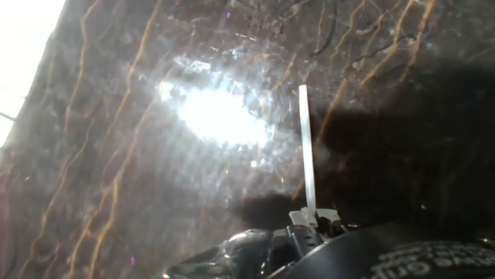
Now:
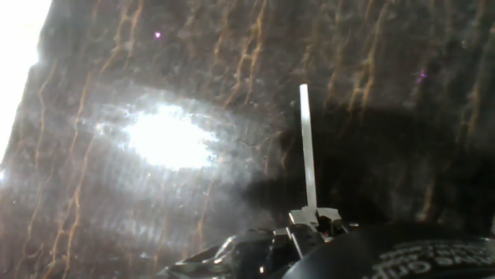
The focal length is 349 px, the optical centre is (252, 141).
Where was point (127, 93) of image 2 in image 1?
[212, 39]
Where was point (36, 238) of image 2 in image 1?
[51, 235]
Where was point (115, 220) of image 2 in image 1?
[165, 231]
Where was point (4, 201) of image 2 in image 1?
[14, 173]
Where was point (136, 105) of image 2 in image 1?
[223, 60]
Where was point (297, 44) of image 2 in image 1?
out of view
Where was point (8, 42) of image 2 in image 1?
out of view
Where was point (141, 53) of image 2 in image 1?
out of view
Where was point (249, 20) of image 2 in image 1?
out of view
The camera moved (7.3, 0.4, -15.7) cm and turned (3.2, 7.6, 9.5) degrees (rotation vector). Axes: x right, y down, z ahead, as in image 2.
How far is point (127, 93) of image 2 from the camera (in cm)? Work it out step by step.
Match in image 1: (212, 39)
Lens distortion: small
Corrected for the turn = (212, 39) rotated by (-3.2, -7.6, -9.5) degrees = (150, 69)
Parallax in y = 69 − 93 = -24 px
Pixels from centre = 69 − 141 = -72 px
Depth = (focal length × move down − pixels from centre × move ahead) / parallax = (349 × 0.4 − (-72) × (-15.7)) / (-24) = (139.6 − 1130.4) / (-24) = -990.8 / (-24) = 41.3 cm
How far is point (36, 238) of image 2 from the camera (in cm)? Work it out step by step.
Match in image 1: (51, 235)
Lens distortion: small
Corrected for the turn = (51, 235) rotated by (-3.2, -7.6, -9.5) degrees = (2, 306)
Parallax in y = 306 − 238 = 68 px
Pixels from centre = 306 − 141 = 165 px
Depth = (focal length × move down − pixels from centre × move ahead) / parallax = (349 × 0.4 − 165 × (-15.7)) / 68 = (139.6 − (-2590.5)) / 68 = 2730.1 / 68 = 40.1 cm
